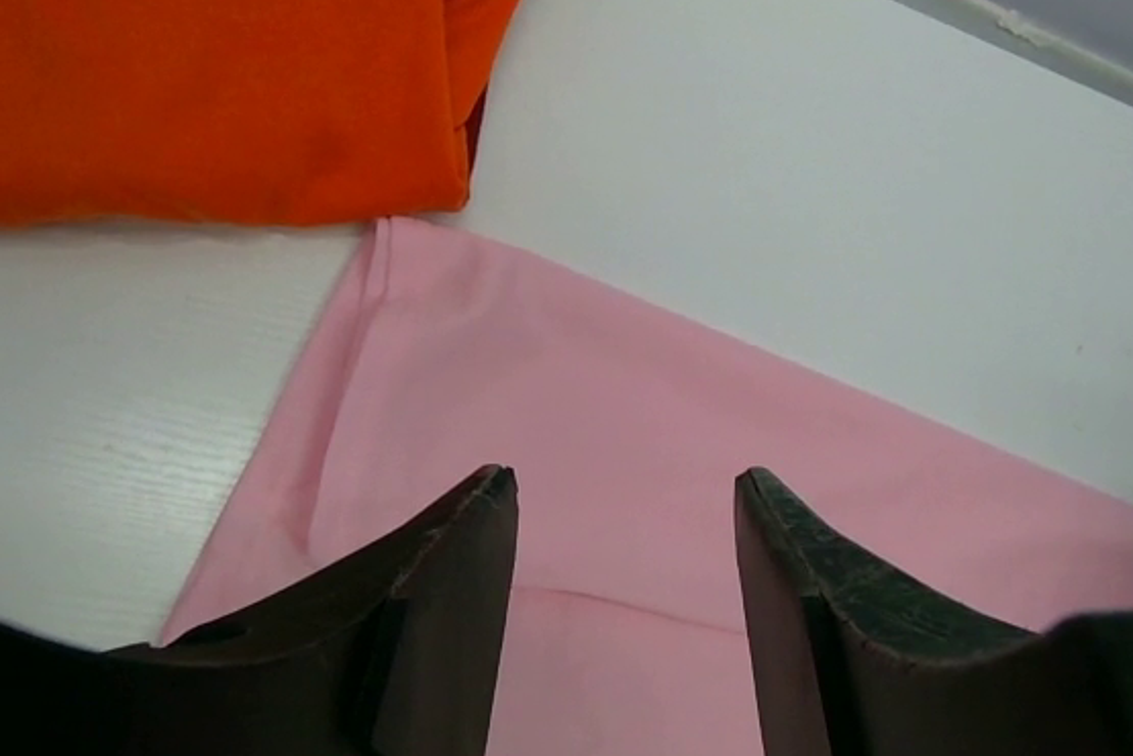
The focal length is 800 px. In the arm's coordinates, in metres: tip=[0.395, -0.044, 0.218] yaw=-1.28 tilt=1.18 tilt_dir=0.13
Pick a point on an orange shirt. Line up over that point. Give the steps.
Orange shirt: pixel (203, 31)
Going straight down, the gripper lands at: (466, 547)
Offset right in the image ≈ -0.112 m
Offset up in the image ≈ 0.176 m
Image right, in the arm's axes = (cos(yaw), sin(yaw)) = (cos(-1.28), sin(-1.28)) = (0.287, -0.958)
Image up, in the arm's axes = (-sin(yaw), cos(yaw)) = (0.958, 0.287)
Move = offset right * image right + offset up * image up = -0.112 * (0.287, -0.958) + 0.176 * (0.958, 0.287) = (0.136, 0.158) m
Target = tip + move = (0.395, -0.044) + (0.136, 0.158) = (0.531, 0.114) m
Length of the move = sqrt(0.136^2 + 0.158^2) = 0.208 m
Lined up already (within 0.02 m)? 0.208 >= 0.02, so no
